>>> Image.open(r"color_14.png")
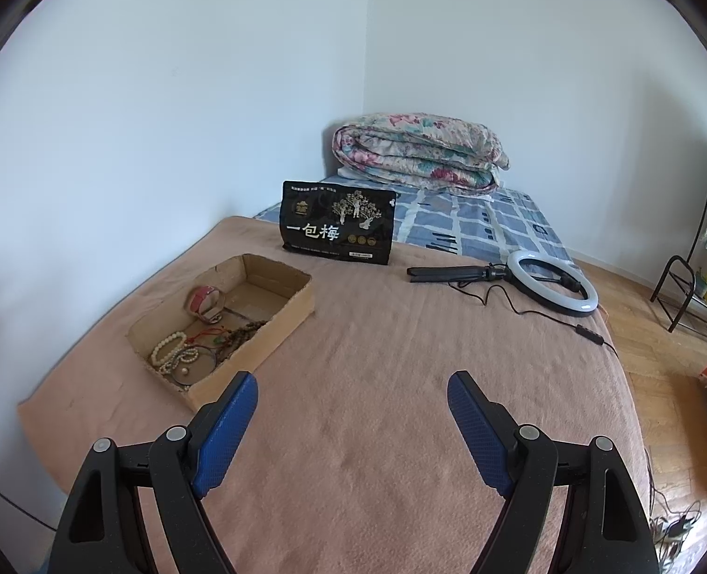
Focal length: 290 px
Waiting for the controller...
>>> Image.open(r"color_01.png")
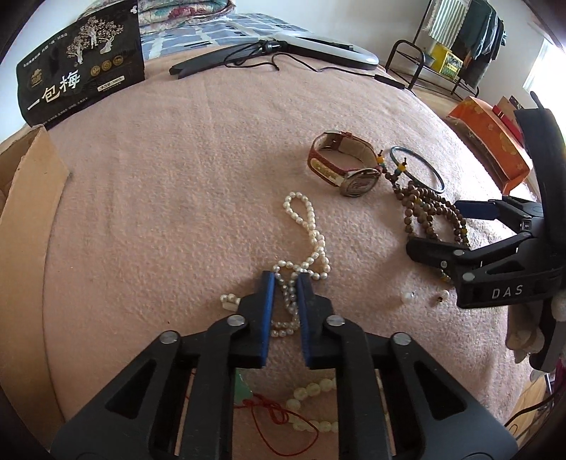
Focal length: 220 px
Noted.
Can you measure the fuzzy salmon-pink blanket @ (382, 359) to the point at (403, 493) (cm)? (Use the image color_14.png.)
18.4 centimetres.
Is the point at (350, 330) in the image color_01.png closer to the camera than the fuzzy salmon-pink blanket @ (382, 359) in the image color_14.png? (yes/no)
Yes.
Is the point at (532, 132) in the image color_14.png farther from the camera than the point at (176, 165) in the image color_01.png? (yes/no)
Yes.
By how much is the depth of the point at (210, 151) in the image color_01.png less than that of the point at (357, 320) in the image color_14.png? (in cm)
28.2 centimetres.
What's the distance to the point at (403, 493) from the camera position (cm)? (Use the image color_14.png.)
22.7 centimetres.
